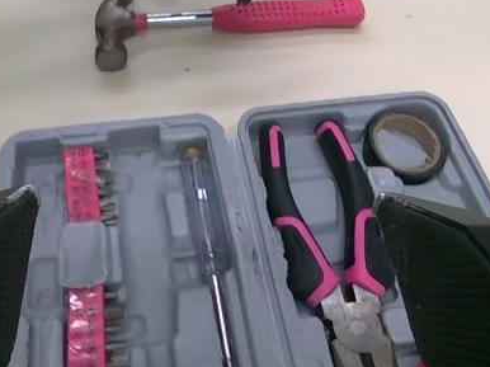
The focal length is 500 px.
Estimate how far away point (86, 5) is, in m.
0.344
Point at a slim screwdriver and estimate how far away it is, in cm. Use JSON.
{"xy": [206, 217], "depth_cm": 23.8}
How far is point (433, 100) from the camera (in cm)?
26.8
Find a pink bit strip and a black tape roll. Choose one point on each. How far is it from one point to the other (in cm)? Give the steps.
Pink bit strip: pixel (330, 281), depth ~ 21.5 cm
Black tape roll: pixel (392, 121), depth ~ 27.0 cm
Offset in the image plane ~ 9.0 cm
Depth offset = 27.0 - 21.5 = 5.5 cm
Distance = sqrt(offset in the image plane**2 + depth offset**2) = sqrt(9.0**2 + 5.5**2) = 10.5 cm
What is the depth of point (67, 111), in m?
0.294
